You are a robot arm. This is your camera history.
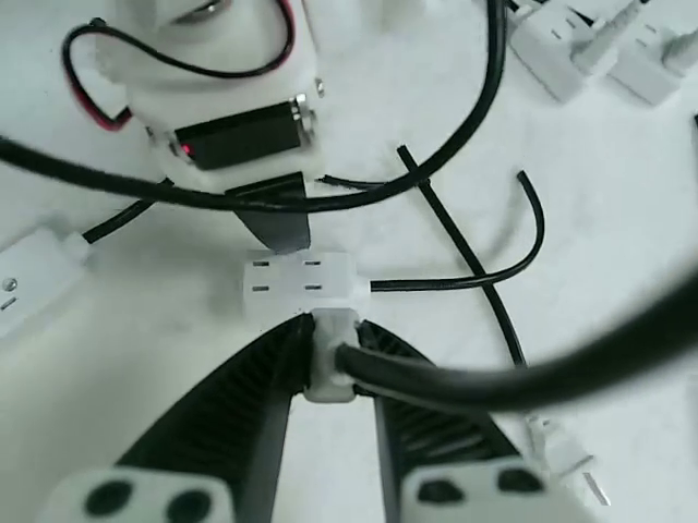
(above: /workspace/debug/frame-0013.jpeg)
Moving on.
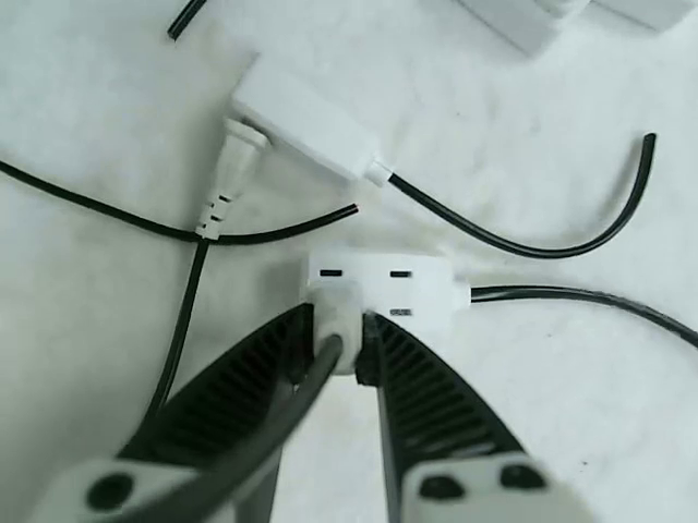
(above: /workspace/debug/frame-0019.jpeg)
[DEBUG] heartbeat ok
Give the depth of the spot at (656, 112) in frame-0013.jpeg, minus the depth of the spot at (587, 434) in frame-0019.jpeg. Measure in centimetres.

10.2

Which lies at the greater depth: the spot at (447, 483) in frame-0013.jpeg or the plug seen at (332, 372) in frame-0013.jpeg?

plug seen at (332, 372) in frame-0013.jpeg

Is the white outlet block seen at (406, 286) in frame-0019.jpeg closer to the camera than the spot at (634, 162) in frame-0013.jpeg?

yes

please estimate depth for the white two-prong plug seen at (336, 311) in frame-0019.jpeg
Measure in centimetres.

12.4

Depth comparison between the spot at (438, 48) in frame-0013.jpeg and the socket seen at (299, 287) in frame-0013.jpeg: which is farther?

spot at (438, 48) in frame-0013.jpeg

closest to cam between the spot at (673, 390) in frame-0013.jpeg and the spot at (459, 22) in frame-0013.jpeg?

spot at (673, 390) in frame-0013.jpeg

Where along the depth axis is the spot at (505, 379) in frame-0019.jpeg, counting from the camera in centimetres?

16.8

